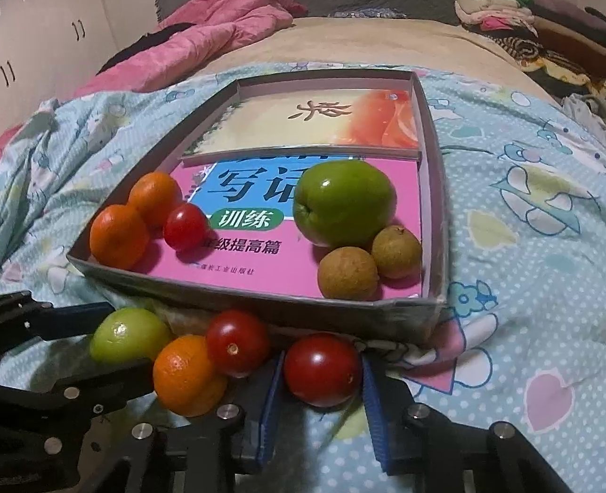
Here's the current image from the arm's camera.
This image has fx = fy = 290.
Of pixel (192, 461) and pixel (456, 209), the one sitting further away is pixel (456, 209).
The distance between the lens and pixel (551, 188) is 149 mm.
A straight line from pixel (551, 188) to pixel (170, 242) would be 259 mm long.
